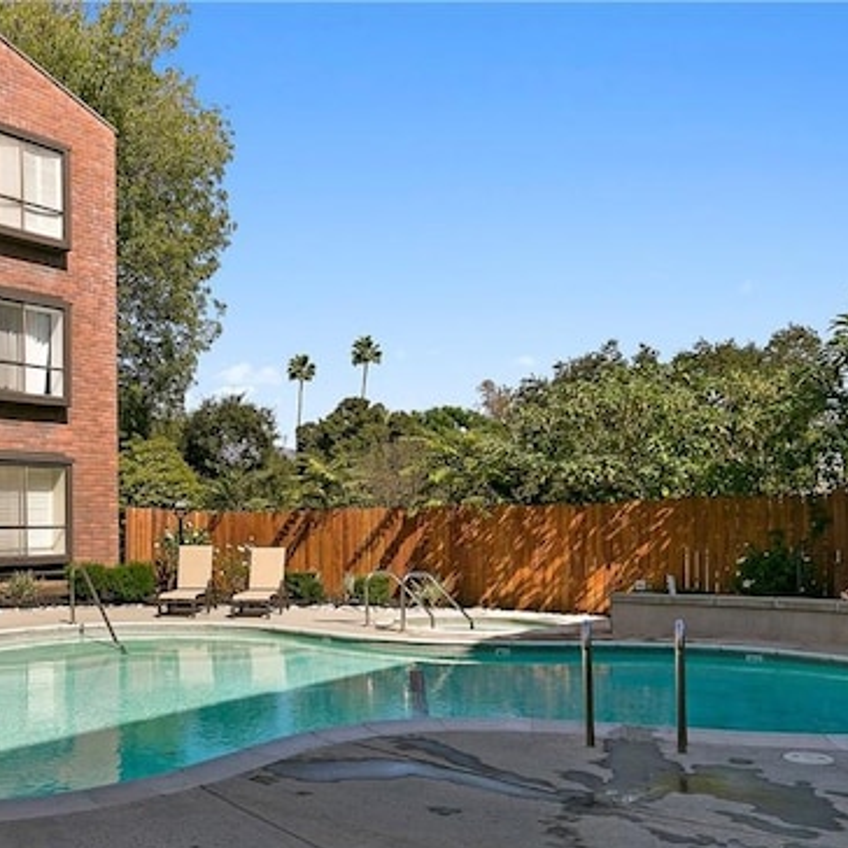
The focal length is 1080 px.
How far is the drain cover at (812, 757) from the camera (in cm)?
712.1
